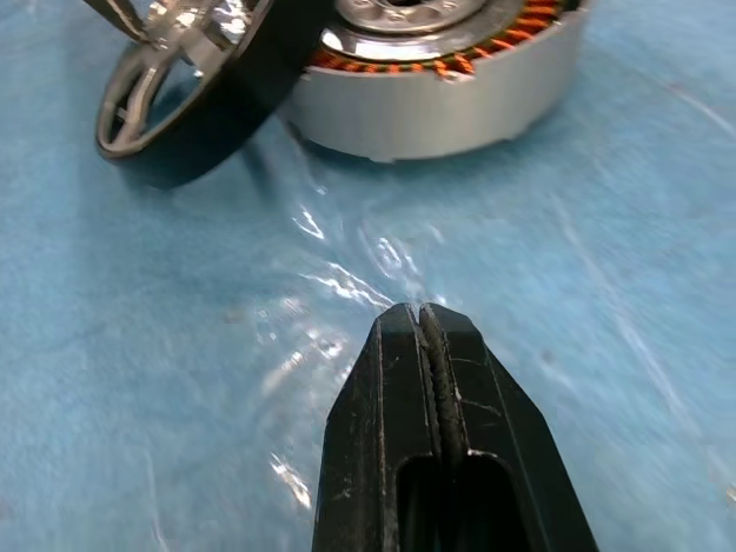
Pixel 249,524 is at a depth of 85 mm.
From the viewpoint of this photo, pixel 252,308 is 111 mm away.
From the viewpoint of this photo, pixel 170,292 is 115 mm away.
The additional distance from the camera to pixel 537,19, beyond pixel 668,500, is 33 mm.
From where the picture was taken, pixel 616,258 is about 109 mm away.
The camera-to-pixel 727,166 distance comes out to 118 mm.
